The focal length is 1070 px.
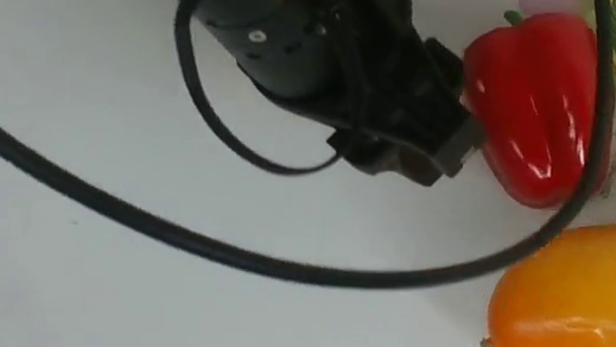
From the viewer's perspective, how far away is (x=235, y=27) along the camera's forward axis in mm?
339

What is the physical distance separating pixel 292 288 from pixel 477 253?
9.3 centimetres

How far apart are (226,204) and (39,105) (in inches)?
6.08

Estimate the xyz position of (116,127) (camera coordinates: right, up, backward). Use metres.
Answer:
(-0.111, 0.027, -0.629)

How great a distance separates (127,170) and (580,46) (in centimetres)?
25.9

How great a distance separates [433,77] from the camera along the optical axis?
0.368m

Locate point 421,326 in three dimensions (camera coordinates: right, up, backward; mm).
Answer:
(54, -72, -506)

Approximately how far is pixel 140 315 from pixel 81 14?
230 millimetres

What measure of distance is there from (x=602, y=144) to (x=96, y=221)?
27.5cm

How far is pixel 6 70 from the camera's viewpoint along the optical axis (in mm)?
680

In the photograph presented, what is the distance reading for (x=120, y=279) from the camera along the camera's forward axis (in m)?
0.567

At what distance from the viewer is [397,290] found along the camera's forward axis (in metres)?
0.520

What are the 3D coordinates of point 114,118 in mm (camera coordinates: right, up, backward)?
(-113, 32, -633)

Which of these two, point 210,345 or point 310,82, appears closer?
point 310,82

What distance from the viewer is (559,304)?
435mm

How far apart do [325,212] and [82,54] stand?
210mm

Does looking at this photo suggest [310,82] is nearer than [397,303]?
Yes

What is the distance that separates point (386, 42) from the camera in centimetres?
35.6

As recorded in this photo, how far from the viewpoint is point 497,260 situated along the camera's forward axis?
485 mm

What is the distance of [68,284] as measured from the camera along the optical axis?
575 millimetres
